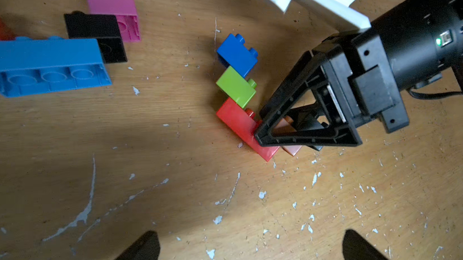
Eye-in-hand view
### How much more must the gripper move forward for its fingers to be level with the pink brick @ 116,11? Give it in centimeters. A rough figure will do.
11 centimeters.

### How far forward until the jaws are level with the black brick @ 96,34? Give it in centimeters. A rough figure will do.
9 centimeters.

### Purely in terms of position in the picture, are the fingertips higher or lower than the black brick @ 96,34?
Lower.

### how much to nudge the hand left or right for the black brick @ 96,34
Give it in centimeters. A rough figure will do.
Left 11 centimeters.

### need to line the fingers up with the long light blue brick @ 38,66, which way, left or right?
Left.

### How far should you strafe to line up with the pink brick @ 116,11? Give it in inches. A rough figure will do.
Left 4 inches.

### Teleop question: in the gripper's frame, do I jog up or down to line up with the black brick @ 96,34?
Up.

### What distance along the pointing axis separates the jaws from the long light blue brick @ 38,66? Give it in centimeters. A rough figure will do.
6 centimeters.

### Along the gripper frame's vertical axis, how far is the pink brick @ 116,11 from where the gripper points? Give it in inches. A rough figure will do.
Up 4 inches.

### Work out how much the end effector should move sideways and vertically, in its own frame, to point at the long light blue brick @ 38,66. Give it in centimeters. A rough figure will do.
Left 13 centimeters; up 7 centimeters.

